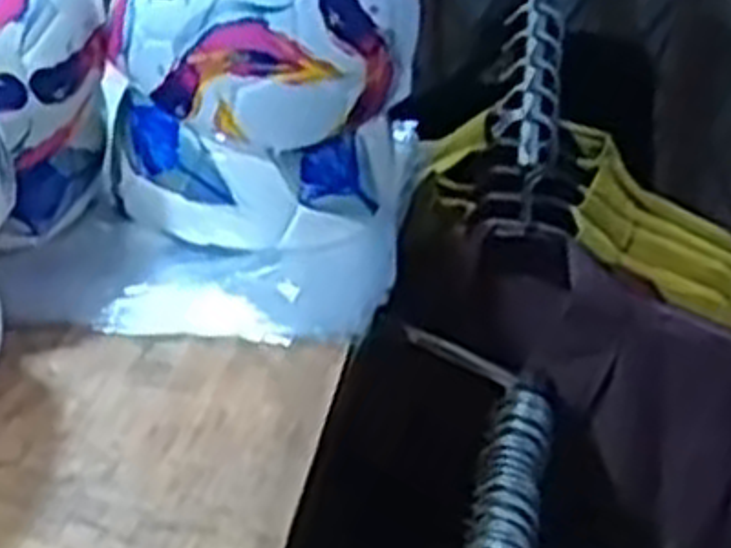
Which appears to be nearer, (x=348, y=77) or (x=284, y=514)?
(x=284, y=514)

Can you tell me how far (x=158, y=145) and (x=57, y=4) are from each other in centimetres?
12.1

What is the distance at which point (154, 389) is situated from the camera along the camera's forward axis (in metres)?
0.840

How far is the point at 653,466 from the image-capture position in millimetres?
1128

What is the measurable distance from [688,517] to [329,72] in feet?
1.639

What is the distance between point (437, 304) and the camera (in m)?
1.096

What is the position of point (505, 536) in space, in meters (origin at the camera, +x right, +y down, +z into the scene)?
(0.092, 0.175, 0.942)

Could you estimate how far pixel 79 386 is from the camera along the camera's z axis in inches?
33.23

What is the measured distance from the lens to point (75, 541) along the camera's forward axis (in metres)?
0.722

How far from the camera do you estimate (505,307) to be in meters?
1.099

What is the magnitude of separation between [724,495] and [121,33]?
598 millimetres

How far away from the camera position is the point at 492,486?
984mm

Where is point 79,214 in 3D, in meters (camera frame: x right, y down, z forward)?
(-0.212, -0.044, 0.997)

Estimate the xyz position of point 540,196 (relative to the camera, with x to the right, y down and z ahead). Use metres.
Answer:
(0.136, -0.061, 1.088)

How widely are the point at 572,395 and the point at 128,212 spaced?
1.270 ft

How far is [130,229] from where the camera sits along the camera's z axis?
3.252ft

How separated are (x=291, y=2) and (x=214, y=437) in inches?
10.79

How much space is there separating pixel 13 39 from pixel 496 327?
453 millimetres

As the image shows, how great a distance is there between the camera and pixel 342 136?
0.945 metres

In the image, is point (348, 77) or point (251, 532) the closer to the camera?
point (251, 532)
